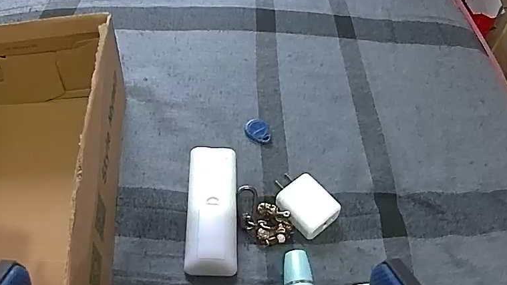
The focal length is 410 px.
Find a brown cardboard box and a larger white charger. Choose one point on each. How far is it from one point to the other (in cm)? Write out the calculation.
Brown cardboard box: pixel (1, 153), depth ≈ 42.8 cm
Larger white charger: pixel (212, 168), depth ≈ 40.4 cm
Gap across the image ≈ 23.9 cm
Depth gap = 42.8 - 40.4 = 2.4 cm
Straight-line distance = √(gap across the image² + depth gap²) = √(23.9² + 2.4²) = 24.0 cm
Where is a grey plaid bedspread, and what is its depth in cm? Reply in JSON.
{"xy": [290, 6], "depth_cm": 57.8}
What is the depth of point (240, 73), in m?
0.495
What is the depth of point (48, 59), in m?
0.424
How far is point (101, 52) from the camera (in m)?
0.351
